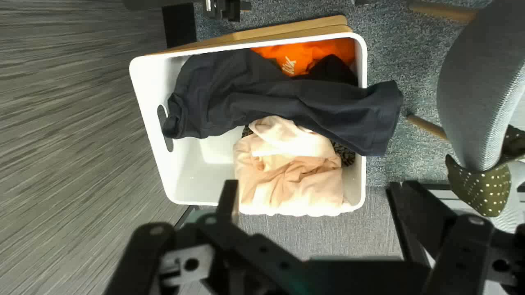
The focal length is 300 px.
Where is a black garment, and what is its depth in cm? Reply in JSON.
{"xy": [266, 96], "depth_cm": 53.9}
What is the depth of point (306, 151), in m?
0.566
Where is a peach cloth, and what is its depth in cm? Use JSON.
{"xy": [287, 176], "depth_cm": 58.0}
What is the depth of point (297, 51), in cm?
52.8
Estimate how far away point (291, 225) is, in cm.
166.6
